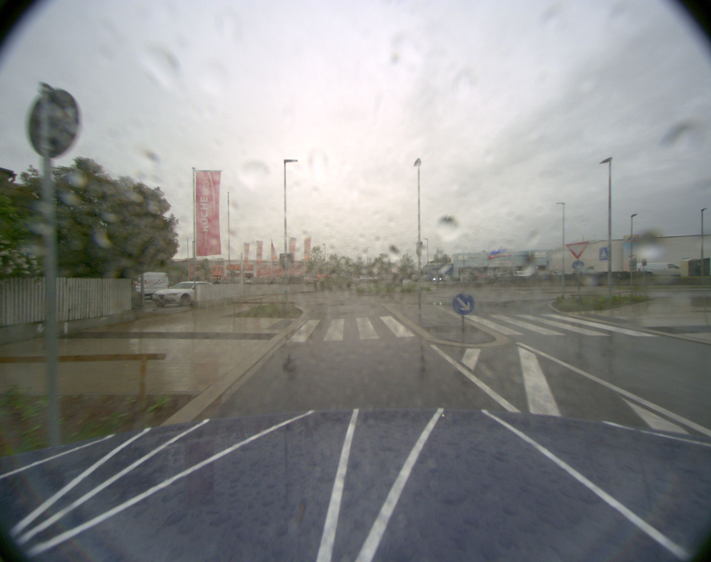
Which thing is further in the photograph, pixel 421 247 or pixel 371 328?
pixel 421 247

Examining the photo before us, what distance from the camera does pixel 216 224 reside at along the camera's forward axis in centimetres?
1450

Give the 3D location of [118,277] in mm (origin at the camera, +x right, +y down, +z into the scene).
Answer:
(-8837, -247, 9271)

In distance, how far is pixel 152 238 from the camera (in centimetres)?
855

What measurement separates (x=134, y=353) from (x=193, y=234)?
1069 cm

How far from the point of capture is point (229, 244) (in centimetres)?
1834

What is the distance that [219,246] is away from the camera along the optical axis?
48.9ft

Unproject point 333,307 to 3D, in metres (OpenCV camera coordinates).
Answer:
(-1.41, 1.46, 15.31)

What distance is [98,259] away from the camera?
929 cm

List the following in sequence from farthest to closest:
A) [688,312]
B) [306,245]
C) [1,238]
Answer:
[306,245], [688,312], [1,238]

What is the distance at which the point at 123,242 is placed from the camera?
7.96 metres

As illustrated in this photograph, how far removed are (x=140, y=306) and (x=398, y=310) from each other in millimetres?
13793

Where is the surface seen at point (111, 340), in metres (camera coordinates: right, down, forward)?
(-6.82, 1.59, 6.94)

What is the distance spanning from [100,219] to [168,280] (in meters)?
14.8

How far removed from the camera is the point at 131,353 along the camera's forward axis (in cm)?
583

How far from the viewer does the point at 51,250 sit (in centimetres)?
818

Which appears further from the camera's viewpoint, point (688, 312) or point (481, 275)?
point (481, 275)

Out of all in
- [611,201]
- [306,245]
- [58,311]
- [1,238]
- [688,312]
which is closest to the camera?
[1,238]

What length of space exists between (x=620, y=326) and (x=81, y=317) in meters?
16.6

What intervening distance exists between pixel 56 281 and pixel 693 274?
5336 cm

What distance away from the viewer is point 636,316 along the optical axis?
8.92 metres

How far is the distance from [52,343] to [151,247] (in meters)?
3.55

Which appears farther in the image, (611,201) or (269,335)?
(611,201)
